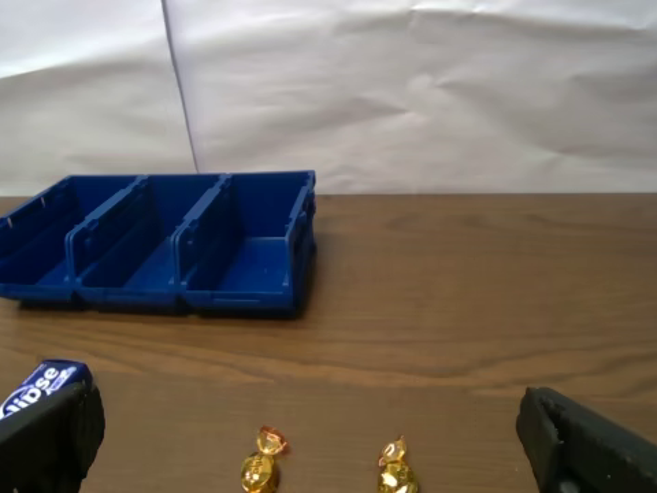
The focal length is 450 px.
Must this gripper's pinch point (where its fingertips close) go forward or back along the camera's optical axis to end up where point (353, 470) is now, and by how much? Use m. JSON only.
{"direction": "forward", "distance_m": 0.166}

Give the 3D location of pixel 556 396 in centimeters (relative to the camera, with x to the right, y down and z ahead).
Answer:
(4.6, 3.0, 9.2)

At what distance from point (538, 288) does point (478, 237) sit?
0.333 ft

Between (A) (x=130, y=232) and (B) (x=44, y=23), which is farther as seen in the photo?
(B) (x=44, y=23)

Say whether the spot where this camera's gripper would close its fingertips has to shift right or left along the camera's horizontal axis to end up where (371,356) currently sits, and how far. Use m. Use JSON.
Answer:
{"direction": "right", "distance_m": 0.036}

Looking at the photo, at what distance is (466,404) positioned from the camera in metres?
0.303

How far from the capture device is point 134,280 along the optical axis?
451 mm

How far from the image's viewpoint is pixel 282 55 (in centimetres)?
51.7

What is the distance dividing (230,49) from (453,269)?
1.165 ft

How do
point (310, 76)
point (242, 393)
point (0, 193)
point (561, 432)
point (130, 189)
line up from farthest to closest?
1. point (0, 193)
2. point (310, 76)
3. point (130, 189)
4. point (242, 393)
5. point (561, 432)

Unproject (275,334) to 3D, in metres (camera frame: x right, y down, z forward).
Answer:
(-0.044, 0.074, 0.373)

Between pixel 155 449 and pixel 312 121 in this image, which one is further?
pixel 312 121

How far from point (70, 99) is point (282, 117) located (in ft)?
0.945

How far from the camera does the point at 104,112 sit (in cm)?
58.4

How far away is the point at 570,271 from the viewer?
431 millimetres

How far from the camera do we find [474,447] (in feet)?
0.903

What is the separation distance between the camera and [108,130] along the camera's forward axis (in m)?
0.596

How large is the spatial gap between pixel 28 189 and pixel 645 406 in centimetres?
78.4

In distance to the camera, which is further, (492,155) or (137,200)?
(492,155)

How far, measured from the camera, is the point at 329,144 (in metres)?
0.565

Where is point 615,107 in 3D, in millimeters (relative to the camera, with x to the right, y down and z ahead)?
(331, -161, 526)

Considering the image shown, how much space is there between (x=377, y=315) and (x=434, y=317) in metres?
0.049

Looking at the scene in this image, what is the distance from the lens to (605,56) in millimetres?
500

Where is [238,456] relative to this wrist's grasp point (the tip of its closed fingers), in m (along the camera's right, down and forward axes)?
(-0.053, 0.100, 0.177)

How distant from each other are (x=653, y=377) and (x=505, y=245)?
19.2 centimetres

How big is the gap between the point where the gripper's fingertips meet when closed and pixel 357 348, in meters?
0.263

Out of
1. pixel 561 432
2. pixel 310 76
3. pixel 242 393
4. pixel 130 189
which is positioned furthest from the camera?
pixel 310 76
